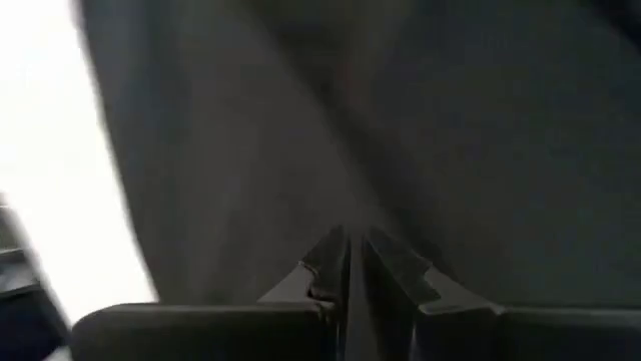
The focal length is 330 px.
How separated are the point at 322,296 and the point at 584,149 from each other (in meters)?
0.131

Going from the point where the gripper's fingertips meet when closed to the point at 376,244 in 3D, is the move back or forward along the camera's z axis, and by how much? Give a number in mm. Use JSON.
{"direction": "back", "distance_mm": 23}

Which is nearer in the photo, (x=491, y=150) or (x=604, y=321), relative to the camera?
(x=604, y=321)

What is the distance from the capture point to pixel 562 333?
3.5cm

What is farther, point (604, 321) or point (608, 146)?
point (608, 146)

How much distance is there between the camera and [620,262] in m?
0.122

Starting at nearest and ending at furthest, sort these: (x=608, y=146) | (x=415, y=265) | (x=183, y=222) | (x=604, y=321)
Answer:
(x=604, y=321) < (x=415, y=265) < (x=608, y=146) < (x=183, y=222)

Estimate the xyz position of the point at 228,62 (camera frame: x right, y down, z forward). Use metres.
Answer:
(-0.053, -0.069, 0.186)

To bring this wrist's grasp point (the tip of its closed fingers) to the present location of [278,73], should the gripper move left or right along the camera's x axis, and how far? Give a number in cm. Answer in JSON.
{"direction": "left", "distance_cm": 3.3}

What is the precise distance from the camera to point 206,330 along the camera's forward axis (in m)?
0.035

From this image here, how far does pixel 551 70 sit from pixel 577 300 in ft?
0.303

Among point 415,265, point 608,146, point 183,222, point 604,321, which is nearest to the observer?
point 604,321

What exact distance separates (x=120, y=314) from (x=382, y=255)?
58mm

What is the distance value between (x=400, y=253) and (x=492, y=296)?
0.265ft

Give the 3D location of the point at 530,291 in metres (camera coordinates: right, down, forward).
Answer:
(0.085, 0.044, 0.131)

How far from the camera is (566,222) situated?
5.11 inches

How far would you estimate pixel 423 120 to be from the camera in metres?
0.151

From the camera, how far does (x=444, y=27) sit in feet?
0.487

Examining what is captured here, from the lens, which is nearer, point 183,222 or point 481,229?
point 481,229

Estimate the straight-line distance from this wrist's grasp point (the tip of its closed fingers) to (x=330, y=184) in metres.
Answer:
0.057

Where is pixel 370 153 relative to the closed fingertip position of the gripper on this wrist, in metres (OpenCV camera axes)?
(0.013, -0.032, 0.050)

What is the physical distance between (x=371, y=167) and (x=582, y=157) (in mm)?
86

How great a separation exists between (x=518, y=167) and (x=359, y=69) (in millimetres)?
86

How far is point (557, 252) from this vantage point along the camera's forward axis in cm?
13.0

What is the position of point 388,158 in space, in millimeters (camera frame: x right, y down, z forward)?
(32, -11, 156)

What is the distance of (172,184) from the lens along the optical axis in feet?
0.651

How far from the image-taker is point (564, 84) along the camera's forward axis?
0.432 ft
